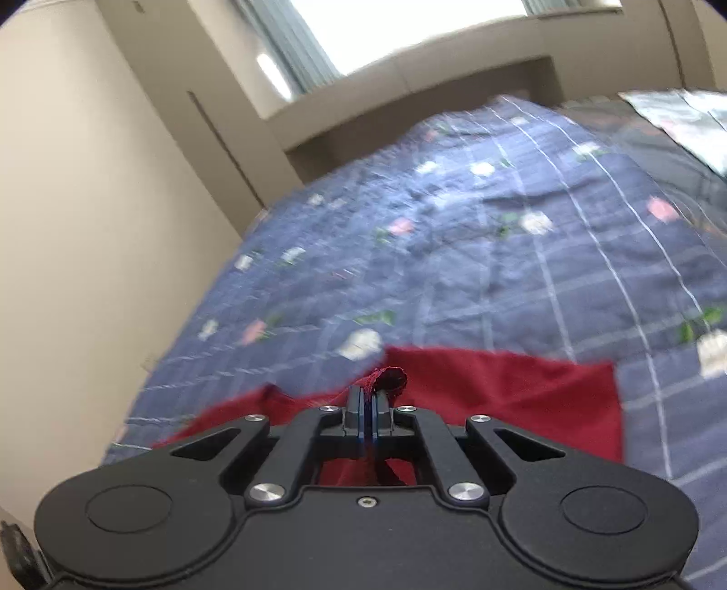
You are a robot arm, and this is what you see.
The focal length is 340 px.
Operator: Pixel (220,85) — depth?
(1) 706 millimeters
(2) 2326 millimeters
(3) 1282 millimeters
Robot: (3) 1282 millimeters
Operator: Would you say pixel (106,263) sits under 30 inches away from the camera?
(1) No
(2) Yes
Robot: (1) No
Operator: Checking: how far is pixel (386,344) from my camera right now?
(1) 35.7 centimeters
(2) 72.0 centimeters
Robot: (1) 35.7 centimeters
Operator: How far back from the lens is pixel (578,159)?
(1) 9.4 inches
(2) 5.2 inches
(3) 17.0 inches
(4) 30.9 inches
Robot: (3) 17.0 inches
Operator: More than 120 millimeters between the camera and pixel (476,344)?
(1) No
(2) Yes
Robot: (2) Yes
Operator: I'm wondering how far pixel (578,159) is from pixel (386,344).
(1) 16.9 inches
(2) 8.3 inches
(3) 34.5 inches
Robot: (1) 16.9 inches
